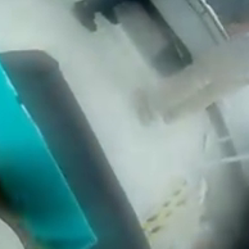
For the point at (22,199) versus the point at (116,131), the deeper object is the point at (116,131).
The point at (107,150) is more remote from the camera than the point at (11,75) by 3.9 feet.
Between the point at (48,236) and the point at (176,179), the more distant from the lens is the point at (176,179).
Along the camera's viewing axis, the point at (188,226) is 6.3 feet out.
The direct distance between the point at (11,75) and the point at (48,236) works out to 0.9 feet.
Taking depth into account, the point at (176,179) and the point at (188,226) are 1.2 feet apart.
